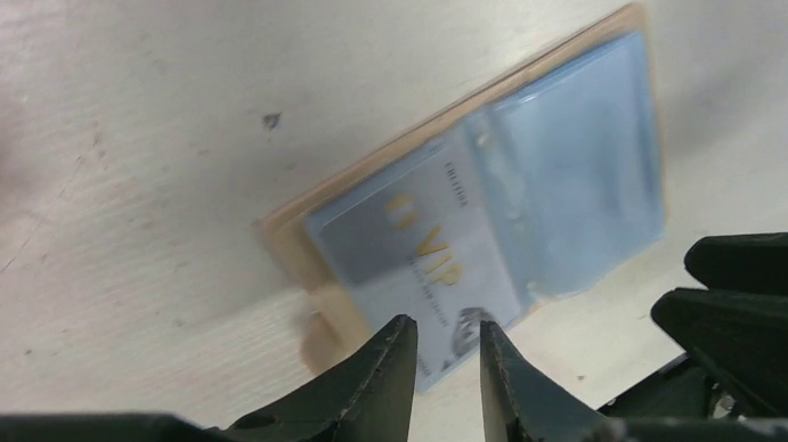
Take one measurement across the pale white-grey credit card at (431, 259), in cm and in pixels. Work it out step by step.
Real size ≈ 5.9 cm
Edge pixels: (359, 308), (488, 222)
Size in pixels = √((488 − 359)² + (308 − 222)²) = 155 px
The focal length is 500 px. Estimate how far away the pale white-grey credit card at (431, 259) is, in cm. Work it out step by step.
Distance = focal length × real size ÷ size in pixels = 500 × 5.9 ÷ 155 = 19.0 cm
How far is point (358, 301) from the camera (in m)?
0.182
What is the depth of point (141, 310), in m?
0.146
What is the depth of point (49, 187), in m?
0.122
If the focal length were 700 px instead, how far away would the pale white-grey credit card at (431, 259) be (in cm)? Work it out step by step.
Distance = focal length × real size ÷ size in pixels = 700 × 5.9 ÷ 155 = 26.6 cm
